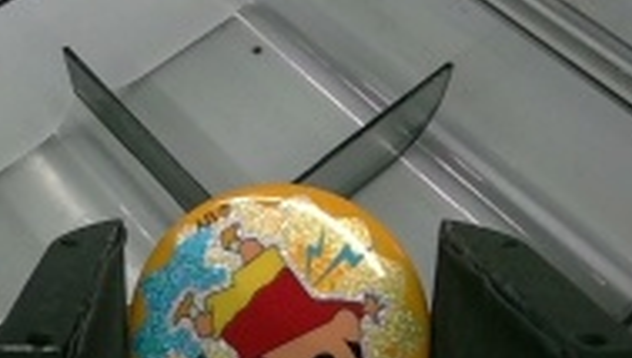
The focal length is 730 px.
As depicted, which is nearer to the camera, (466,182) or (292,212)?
(292,212)

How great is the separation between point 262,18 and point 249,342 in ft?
0.402

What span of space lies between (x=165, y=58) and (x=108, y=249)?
10.2 cm

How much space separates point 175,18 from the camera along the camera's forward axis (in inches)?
6.96

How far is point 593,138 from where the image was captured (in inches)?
5.59

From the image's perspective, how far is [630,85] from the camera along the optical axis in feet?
0.436

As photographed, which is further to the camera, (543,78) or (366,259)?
(543,78)

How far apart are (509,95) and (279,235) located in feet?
0.251

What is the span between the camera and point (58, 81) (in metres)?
0.161

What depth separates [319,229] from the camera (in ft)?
0.306

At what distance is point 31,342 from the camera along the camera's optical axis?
2.69 inches

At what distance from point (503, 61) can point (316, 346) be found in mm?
82

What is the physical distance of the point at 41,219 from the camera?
6.30 inches

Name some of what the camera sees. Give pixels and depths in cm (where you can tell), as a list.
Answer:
- round yellow badge (279,332): 8.7 cm
- clear divided box (11,165)

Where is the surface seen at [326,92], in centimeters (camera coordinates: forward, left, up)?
(18.2, -0.2, 2.1)

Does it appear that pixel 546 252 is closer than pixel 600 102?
No

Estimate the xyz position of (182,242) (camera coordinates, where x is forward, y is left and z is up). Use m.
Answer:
(0.093, 0.018, -0.008)

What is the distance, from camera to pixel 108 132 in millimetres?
172
